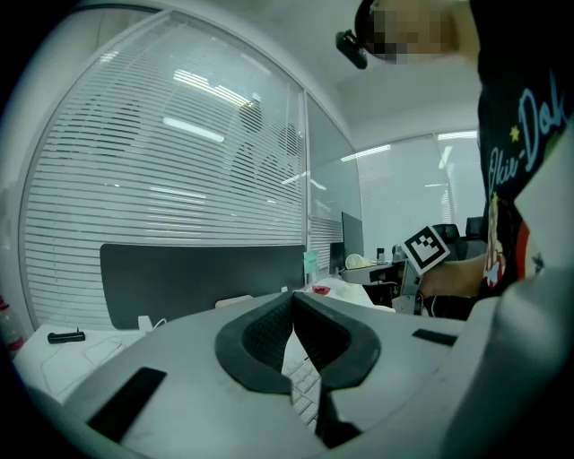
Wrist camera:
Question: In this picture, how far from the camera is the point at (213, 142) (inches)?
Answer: About 17.9 in.

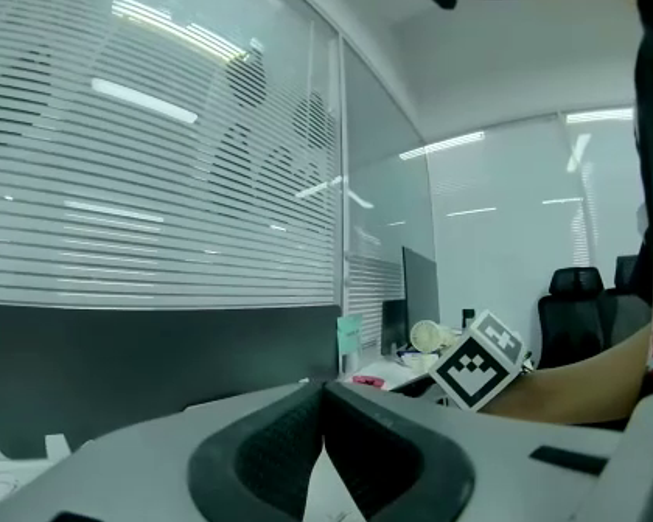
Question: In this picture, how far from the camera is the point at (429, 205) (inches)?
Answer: About 74.8 in.

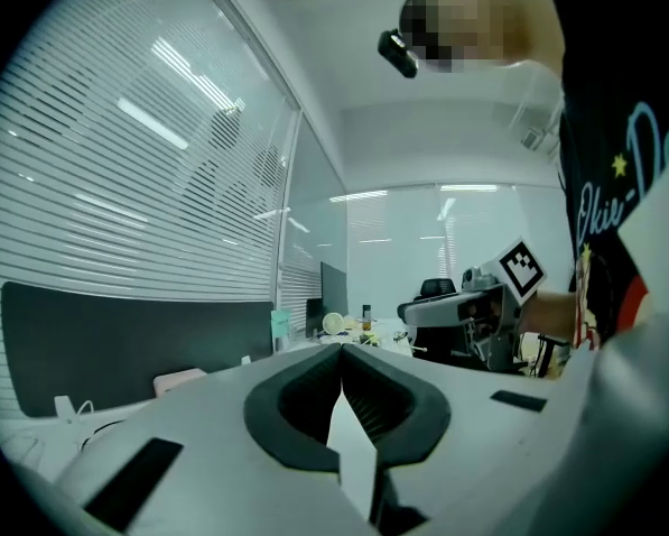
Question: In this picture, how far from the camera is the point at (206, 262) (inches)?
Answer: About 19.0 in.

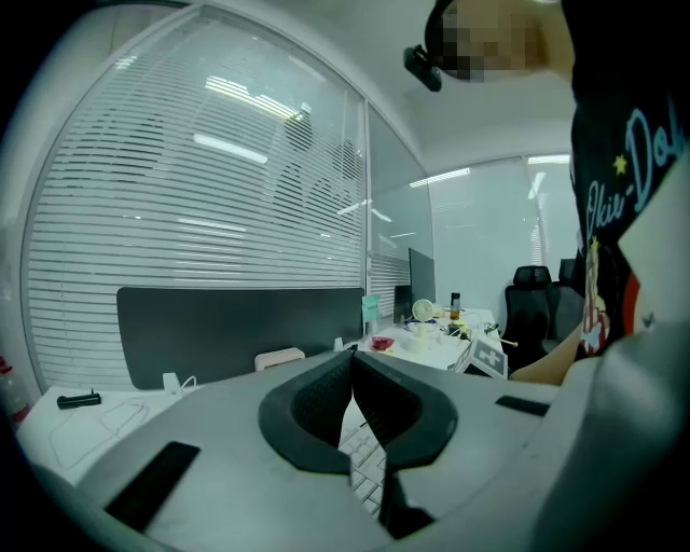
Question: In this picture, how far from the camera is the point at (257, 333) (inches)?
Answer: About 15.6 in.

